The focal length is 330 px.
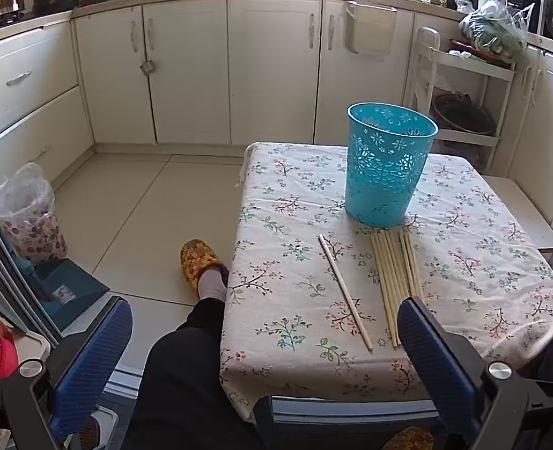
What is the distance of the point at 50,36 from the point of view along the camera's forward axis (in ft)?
3.19

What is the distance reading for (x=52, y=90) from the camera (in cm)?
109.4

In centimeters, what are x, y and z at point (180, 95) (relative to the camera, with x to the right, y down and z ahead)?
(-41.8, -56.2, 132.3)

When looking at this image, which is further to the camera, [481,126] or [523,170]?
[481,126]

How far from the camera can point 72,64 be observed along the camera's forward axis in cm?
118.8

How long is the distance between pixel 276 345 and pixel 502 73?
118.6 centimetres

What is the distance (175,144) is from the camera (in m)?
1.48

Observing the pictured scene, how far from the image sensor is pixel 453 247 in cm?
45.8

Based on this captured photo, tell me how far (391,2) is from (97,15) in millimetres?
1235

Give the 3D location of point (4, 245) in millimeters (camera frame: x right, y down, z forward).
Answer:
(-522, 49, 475)

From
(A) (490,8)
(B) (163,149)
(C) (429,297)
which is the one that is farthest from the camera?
(B) (163,149)

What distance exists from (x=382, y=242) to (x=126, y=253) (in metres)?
0.86

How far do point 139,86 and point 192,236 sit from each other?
75.9cm

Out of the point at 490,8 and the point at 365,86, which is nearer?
the point at 490,8

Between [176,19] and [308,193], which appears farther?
[176,19]

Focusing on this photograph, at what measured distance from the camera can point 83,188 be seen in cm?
129.2

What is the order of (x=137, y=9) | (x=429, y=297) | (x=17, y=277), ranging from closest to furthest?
(x=429, y=297), (x=17, y=277), (x=137, y=9)

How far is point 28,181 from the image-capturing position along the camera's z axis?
2.619 ft

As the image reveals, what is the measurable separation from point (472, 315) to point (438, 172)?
377 millimetres

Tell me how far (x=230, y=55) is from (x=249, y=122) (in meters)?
0.31

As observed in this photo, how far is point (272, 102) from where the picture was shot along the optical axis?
1.32 meters

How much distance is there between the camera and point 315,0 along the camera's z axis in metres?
1.04

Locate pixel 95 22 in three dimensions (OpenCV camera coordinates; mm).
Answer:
(-793, -885, 1092)
